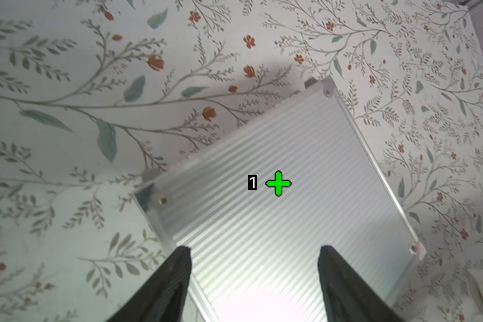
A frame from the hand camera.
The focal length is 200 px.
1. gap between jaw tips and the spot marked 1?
8 cm, roughly.
